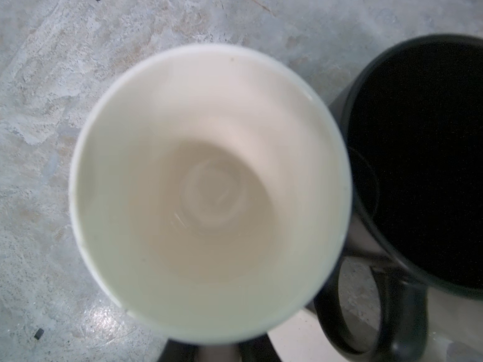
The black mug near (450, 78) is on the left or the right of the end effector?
Right.

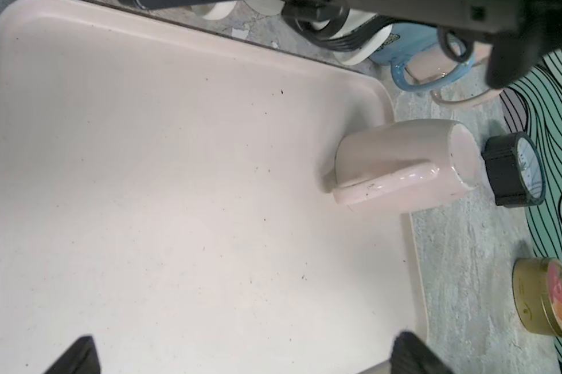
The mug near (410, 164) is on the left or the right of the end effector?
Right.

